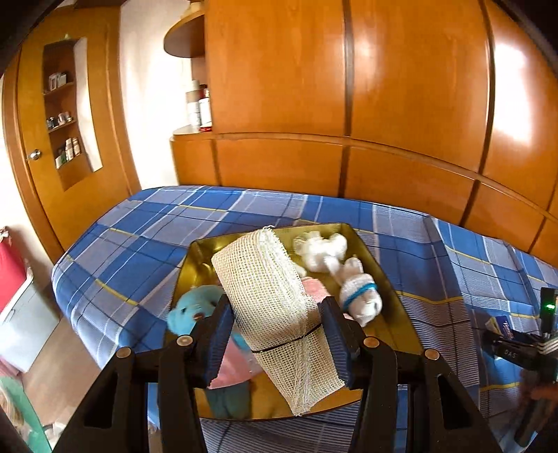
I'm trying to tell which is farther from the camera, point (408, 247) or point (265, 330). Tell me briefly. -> That's point (408, 247).
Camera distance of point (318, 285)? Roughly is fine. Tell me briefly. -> It's 10 in away.
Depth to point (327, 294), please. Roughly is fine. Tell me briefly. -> Roughly 10 in.
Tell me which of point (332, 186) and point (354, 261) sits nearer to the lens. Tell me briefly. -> Point (354, 261).
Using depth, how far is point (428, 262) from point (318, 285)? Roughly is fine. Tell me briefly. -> About 10 in.
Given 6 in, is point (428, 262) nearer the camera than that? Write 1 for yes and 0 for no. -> 0
